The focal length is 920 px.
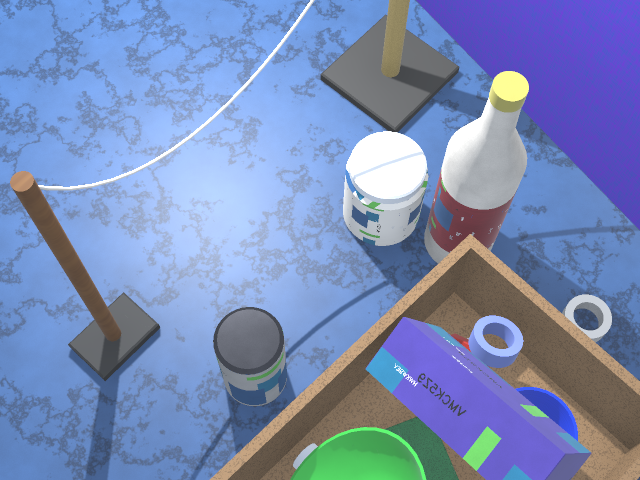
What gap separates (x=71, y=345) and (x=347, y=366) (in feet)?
1.00

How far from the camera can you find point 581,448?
31.35 inches

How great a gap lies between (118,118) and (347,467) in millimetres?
508

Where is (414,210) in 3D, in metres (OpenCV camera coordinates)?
(0.099, -0.031, 0.968)

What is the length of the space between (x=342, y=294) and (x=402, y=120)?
22.6cm

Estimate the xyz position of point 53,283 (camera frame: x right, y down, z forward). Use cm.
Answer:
(-29.1, 4.8, 100.5)

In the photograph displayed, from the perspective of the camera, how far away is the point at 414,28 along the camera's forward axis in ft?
3.79

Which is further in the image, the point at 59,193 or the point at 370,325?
the point at 59,193

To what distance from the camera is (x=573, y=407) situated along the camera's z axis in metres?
0.95

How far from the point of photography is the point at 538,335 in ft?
2.99

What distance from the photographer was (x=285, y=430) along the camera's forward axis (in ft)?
2.76

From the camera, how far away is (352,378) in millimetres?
908

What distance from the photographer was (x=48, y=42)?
3.741 feet

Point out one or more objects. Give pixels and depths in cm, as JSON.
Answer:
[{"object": "jar", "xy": [384, 188], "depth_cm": 92.9}]

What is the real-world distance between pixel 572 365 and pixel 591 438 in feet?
0.30

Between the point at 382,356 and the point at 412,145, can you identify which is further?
the point at 412,145

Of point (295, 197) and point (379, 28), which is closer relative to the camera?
point (295, 197)

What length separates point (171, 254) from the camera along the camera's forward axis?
1.02 meters
